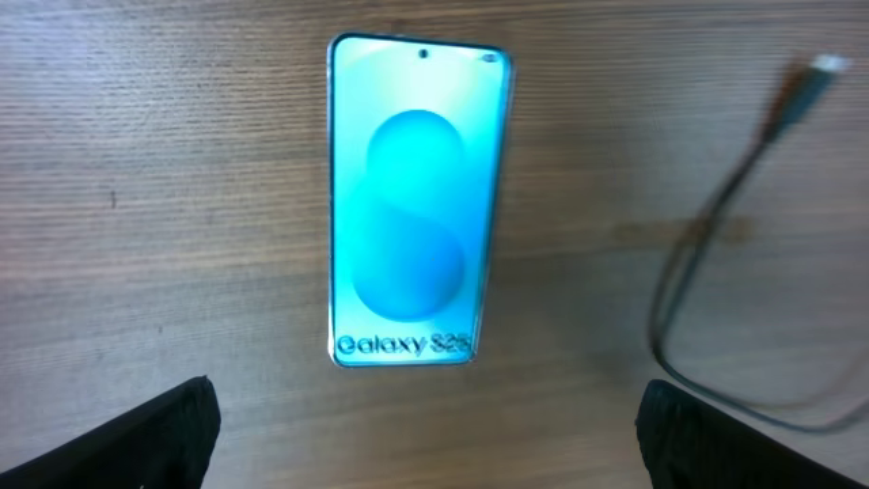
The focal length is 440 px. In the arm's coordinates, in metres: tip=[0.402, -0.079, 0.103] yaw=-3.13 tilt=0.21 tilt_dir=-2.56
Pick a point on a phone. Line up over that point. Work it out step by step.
Phone: at (417, 90)
Spot straight below the gripper: (392, 245)
Offset right in the image ≈ 0.011 m
Offset up in the image ≈ 0.063 m
Image right, in the arm's axes = (cos(yaw), sin(yaw)) = (cos(-3.13), sin(-3.13)) = (-1.000, -0.012)
Image up, in the arm's axes = (-sin(yaw), cos(yaw)) = (0.012, -1.000)
Move = offset right · image right + offset up · image up = 0.011 · (-1.000, -0.012) + 0.063 · (0.012, -1.000) = (-0.010, -0.063) m
New position = tip + move = (0.402, -0.079) + (-0.010, -0.063) = (0.392, -0.142) m
Length of the move = √((-0.010)² + (-0.063)²) = 0.064 m
Lined up to begin with (within 0.02 m)? 0.064 ≥ 0.02, so no
